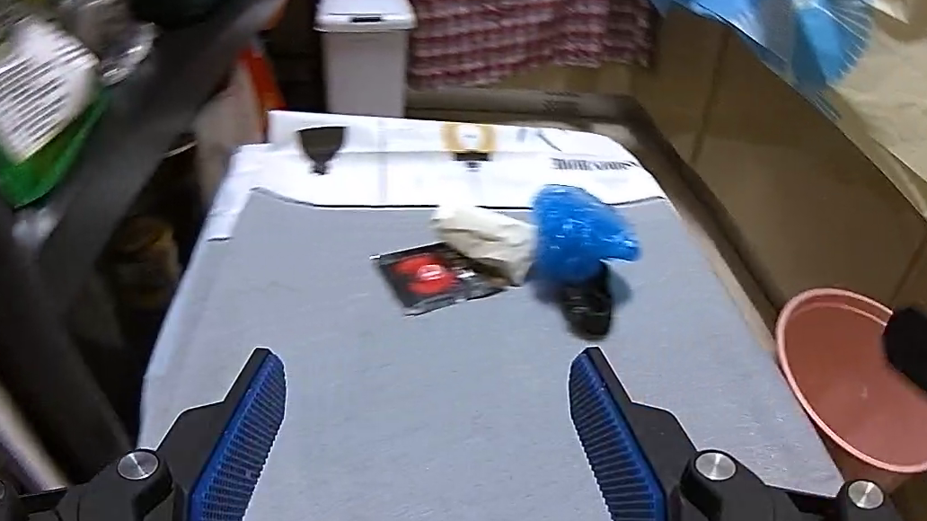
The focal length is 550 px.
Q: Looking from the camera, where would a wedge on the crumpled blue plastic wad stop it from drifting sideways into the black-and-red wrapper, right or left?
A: Left.
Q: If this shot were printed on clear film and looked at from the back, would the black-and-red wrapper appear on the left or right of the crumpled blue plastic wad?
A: Right.
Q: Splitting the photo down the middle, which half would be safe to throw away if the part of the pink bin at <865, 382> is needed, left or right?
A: Left.
